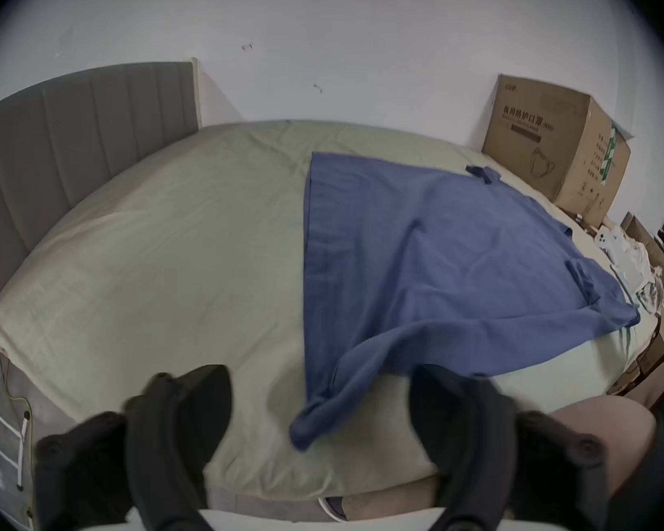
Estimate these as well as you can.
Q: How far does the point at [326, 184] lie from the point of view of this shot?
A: 33.4 centimetres.
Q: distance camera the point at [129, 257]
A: 19.1 centimetres.
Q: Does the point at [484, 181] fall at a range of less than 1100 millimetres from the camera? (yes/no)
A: Yes.
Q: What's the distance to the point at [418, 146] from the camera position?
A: 69.4 centimetres.
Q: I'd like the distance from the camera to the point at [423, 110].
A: 91.0 centimetres.
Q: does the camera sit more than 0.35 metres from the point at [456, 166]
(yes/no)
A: Yes.
